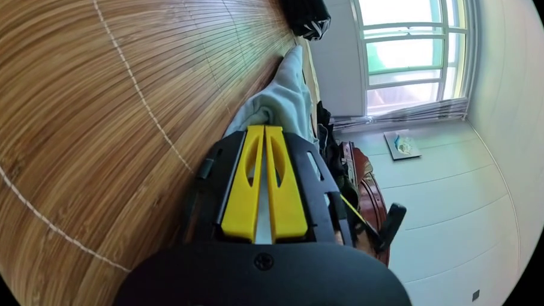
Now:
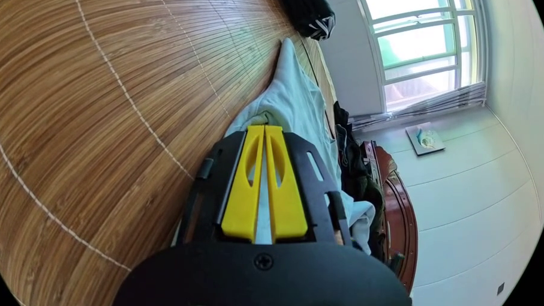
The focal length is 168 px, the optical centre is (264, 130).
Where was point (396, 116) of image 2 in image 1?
[376, 121]
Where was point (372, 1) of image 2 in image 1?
[366, 7]
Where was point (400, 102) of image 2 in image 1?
[381, 107]
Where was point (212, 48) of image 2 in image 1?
[218, 42]
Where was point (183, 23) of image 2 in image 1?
[194, 13]
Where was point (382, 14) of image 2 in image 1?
[374, 22]
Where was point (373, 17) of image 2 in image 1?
[365, 23]
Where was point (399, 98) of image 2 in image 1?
[380, 104]
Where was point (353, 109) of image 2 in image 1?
[334, 110]
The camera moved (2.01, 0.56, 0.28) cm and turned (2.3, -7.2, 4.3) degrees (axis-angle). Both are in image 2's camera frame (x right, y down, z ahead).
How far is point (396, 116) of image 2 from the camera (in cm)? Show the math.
In image 1: (376, 121)
Lens distortion: too large to triangulate
Depth by eye ≈ 196.0 cm
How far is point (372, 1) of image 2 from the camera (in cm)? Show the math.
In image 1: (366, 7)
Lens distortion: too large to triangulate
Depth by eye ≈ 137.3 cm
